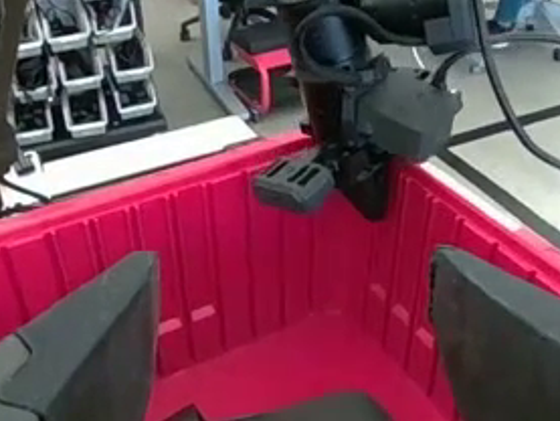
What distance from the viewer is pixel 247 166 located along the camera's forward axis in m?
0.51

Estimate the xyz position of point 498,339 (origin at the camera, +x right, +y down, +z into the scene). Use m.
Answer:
(0.027, 0.016, 0.086)

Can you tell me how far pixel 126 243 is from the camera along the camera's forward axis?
48.5cm

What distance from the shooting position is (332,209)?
569 mm

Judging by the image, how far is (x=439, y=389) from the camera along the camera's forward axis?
545 millimetres

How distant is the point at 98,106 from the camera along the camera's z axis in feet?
8.75

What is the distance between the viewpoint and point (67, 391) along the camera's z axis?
0.207ft

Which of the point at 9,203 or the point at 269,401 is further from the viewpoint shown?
the point at 9,203

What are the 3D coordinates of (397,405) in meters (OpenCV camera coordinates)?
(0.095, 0.160, 0.560)

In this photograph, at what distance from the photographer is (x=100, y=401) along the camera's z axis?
0.07 metres

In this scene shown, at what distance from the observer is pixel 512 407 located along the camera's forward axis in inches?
3.31

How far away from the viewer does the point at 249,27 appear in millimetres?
3142

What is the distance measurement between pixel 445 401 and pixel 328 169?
0.21 m

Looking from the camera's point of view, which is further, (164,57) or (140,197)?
(164,57)

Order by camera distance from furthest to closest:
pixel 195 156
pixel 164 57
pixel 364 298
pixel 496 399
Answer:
pixel 164 57
pixel 195 156
pixel 364 298
pixel 496 399

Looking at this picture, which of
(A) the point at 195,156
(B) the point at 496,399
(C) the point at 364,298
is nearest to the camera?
(B) the point at 496,399

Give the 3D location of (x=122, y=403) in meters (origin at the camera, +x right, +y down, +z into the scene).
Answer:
(-0.020, 0.024, 0.082)

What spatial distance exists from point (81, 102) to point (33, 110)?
199 mm

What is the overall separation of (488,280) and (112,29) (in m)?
2.60

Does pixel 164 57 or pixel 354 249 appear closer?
pixel 354 249

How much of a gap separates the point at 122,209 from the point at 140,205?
0.01 meters

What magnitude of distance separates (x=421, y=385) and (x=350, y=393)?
0.06m

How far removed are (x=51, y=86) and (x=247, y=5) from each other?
3.685 ft
